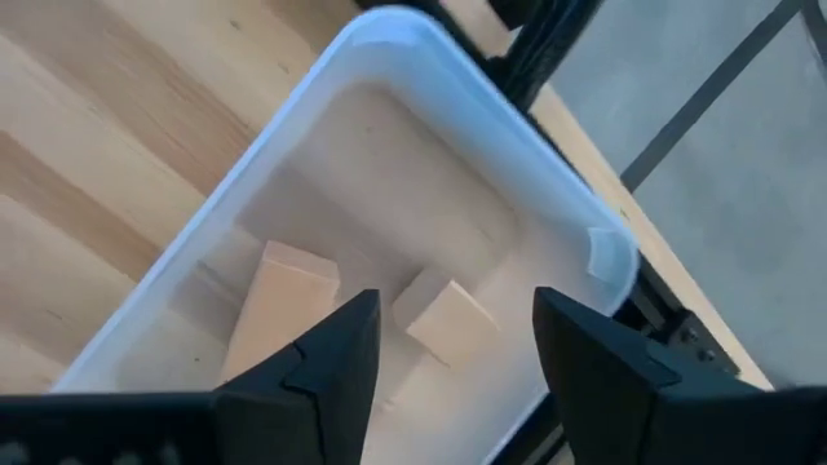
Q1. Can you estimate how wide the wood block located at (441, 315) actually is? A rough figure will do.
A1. 29 mm.

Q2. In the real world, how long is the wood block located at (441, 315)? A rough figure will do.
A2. 42 mm.

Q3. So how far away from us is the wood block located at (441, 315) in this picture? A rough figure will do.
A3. 175 mm.

